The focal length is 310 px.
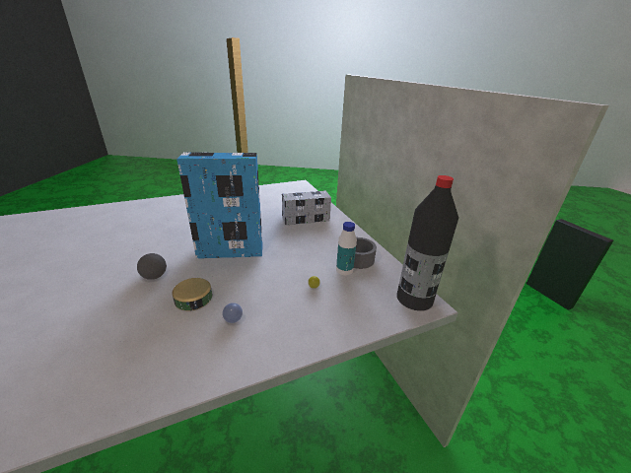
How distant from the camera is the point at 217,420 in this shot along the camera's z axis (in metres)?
1.214

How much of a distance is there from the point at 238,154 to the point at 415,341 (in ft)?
3.109

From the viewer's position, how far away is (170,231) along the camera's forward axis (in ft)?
3.315

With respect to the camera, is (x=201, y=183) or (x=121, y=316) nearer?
(x=121, y=316)

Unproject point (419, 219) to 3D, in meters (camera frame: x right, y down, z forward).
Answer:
(0.213, -0.035, 0.632)

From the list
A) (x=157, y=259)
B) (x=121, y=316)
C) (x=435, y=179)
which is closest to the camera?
(x=121, y=316)

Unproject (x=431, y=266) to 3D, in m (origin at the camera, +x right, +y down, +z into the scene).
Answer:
(0.248, 0.064, 0.661)

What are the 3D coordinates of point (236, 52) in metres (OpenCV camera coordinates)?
(-0.645, -1.495, 2.505)

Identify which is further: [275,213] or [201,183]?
[275,213]

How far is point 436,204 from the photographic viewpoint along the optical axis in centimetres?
61.1

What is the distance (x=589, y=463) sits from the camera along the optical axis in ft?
3.686

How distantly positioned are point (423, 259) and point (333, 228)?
44.7cm

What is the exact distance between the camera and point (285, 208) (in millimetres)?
1038

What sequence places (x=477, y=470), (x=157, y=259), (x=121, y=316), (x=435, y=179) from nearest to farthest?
1. (x=121, y=316)
2. (x=157, y=259)
3. (x=435, y=179)
4. (x=477, y=470)

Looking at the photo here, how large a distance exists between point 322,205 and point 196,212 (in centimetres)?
42.9

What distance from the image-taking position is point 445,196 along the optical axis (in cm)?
60.6

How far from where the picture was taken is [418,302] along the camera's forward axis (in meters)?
0.712

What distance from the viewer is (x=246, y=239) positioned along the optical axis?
0.866 metres

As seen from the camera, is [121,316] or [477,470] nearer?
[121,316]

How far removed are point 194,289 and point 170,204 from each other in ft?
1.980

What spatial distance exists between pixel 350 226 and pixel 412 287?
208 millimetres

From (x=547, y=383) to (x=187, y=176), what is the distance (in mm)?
1719

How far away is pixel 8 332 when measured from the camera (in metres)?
0.631
